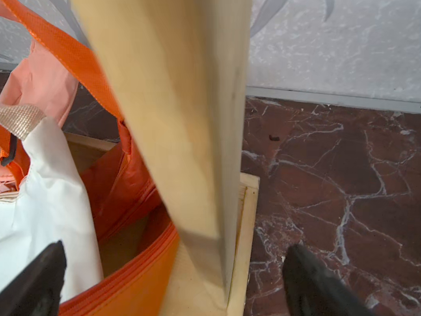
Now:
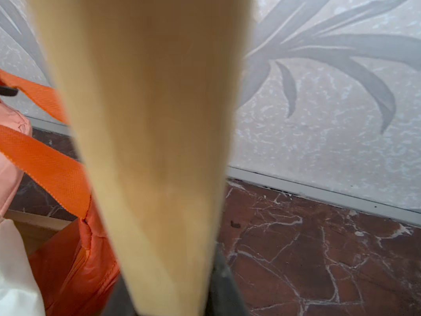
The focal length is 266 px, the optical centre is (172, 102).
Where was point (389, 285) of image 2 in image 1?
out of view
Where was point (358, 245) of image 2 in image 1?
[404, 142]
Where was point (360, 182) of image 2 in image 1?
[405, 83]
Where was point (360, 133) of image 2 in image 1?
[407, 25]
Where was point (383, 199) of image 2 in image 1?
out of view
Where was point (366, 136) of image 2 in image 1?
[414, 28]
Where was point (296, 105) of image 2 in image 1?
[334, 5]
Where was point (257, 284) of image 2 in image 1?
[301, 186]
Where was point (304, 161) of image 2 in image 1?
[342, 69]
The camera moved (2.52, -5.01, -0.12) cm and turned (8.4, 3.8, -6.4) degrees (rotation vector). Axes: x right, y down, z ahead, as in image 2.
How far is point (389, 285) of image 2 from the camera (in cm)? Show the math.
Match in image 1: out of view, so can't triangulate
Depth ≈ 36.3 cm
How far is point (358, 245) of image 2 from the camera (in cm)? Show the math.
Match in image 1: (404, 142)
Lens distortion: small, but non-square pixels can throw off triangulation
Depth ≈ 39.8 cm
